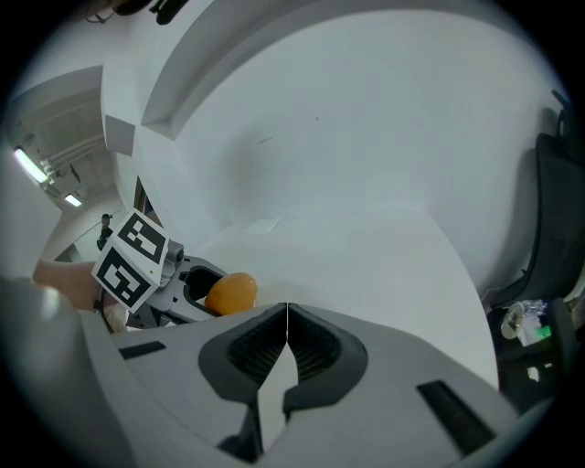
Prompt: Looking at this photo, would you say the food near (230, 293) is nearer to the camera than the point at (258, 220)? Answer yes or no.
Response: yes

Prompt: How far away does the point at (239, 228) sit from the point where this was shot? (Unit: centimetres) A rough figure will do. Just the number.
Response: 58

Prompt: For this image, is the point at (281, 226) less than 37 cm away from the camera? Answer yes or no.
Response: no

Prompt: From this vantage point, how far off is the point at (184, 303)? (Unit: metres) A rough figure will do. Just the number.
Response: 0.14

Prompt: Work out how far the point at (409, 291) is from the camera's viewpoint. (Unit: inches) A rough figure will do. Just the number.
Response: 6

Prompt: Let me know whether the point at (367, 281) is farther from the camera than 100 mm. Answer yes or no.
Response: yes

